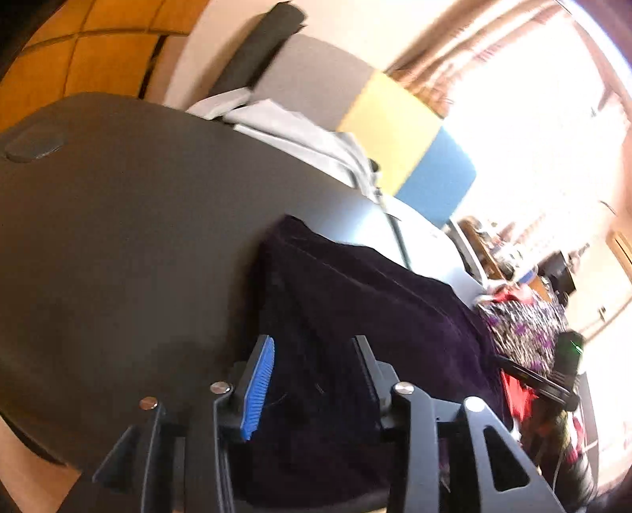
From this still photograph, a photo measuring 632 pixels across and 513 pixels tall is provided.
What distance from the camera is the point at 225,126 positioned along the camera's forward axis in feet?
1.393

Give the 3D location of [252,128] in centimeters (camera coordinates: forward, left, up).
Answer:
(64.3, 18.6, 38.6)

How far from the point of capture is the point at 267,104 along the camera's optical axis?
2.312 ft

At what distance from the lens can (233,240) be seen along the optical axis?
0.798 feet

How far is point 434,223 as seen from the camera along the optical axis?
1.165 metres

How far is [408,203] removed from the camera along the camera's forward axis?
42.87 inches

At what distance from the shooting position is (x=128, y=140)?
0.250 m

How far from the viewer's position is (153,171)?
24.0cm

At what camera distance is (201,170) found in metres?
0.290

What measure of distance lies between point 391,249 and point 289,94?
759 mm

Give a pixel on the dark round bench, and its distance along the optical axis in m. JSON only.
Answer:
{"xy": [117, 220], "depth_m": 0.175}

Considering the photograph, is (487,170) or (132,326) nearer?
(132,326)

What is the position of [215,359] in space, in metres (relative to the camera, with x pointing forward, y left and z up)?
(0.155, 0.073, -0.074)

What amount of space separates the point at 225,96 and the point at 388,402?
2.740ft

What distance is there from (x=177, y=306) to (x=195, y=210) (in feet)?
0.388

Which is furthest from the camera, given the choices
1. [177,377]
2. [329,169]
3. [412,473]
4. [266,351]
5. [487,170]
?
[487,170]

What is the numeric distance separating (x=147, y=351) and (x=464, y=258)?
4.085ft

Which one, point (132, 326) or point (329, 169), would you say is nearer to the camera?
point (132, 326)
